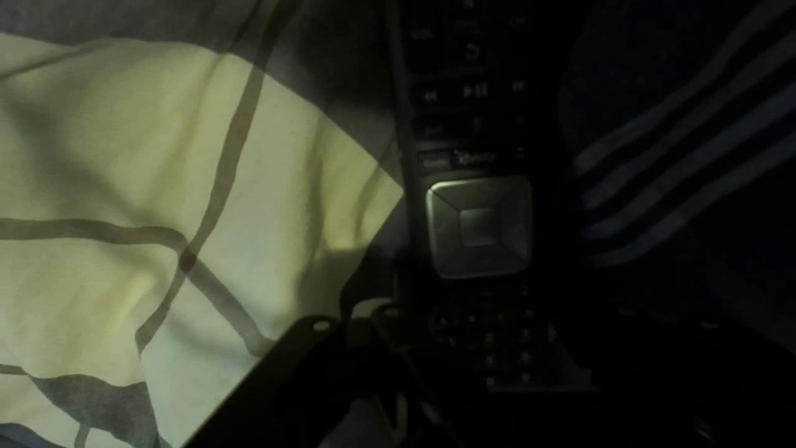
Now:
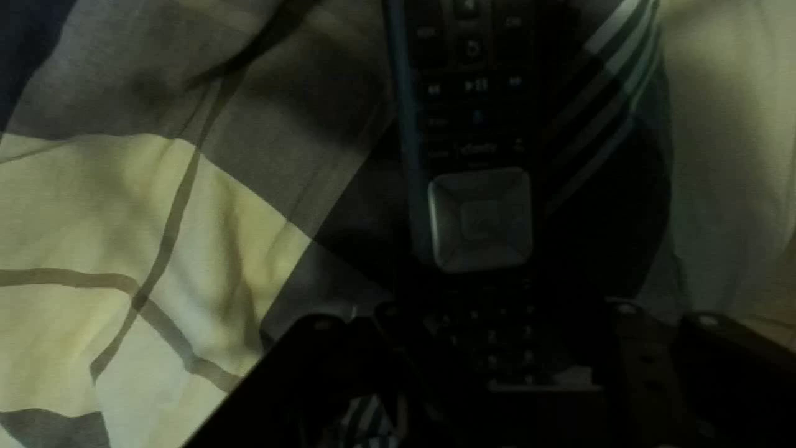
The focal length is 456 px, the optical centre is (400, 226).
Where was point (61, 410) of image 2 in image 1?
[107, 378]
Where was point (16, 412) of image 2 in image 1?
[57, 378]
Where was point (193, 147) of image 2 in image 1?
[249, 66]
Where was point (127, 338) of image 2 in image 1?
[175, 304]
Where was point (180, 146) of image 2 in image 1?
[232, 64]
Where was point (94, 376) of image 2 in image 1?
[140, 345]
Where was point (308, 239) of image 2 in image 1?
[400, 189]
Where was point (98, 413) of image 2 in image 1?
[144, 384]
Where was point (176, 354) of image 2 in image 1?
[232, 327]
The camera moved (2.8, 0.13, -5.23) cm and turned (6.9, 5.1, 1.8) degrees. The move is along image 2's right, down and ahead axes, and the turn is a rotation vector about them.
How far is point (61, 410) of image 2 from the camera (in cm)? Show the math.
Same point in image 1: (107, 378)
Lens distortion: small
Corrected for the turn = (107, 378) rotated by (-6.9, -5.1, -1.8) degrees = (35, 466)
Disparity in y = 466 - 410 = 56 px
Pixels from centre = 466 - 226 = 240 px
Depth = (focal length * move down - pixels from centre * move ahead) / disparity = (456 * 0.13 - 240 * (-5.23)) / 56 = (59.28 - (-1255.2)) / 56 = 1314.48 / 56 = 23.5 cm
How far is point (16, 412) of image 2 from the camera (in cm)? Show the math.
Same point in image 1: (57, 378)
Lens distortion: small
Corrected for the turn = (57, 378) rotated by (-6.9, -5.1, -1.8) degrees = (-26, 470)
Disparity in y = 470 - 412 = 58 px
Pixels from centre = 470 - 226 = 244 px
Depth = (focal length * move down - pixels from centre * move ahead) / disparity = (456 * 0.13 - 244 * (-5.23)) / 58 = (59.28 - (-1276.12)) / 58 = 1335.4 / 58 = 23.0 cm
